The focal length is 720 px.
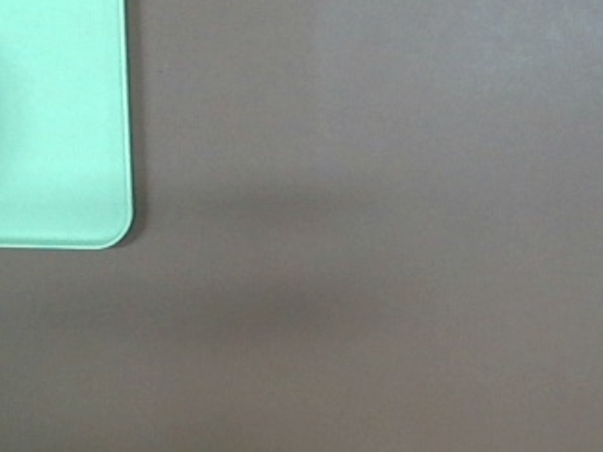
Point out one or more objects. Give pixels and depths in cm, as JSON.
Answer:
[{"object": "tray", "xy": [13, 86], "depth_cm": 64.8}]

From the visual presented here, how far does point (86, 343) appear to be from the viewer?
2.241ft

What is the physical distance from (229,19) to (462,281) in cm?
30.0

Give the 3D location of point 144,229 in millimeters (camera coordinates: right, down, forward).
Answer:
(-137, 3, 656)

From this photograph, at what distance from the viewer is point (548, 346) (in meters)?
0.62

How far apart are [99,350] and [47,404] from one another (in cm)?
7.5

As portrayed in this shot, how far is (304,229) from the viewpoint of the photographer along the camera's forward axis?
0.64 meters

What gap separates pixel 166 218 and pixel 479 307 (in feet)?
0.94

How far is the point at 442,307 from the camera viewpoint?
24.81 inches

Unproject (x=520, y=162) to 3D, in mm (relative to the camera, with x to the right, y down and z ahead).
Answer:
(187, -54, 598)

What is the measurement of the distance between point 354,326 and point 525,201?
187mm

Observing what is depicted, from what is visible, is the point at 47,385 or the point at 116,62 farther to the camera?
the point at 47,385

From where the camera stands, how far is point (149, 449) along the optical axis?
0.69 m

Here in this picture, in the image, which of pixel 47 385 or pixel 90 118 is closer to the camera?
pixel 90 118

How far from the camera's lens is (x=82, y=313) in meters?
0.68

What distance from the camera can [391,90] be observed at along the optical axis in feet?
1.98

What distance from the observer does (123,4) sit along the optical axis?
0.62 m

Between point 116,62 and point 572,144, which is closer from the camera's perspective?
point 572,144
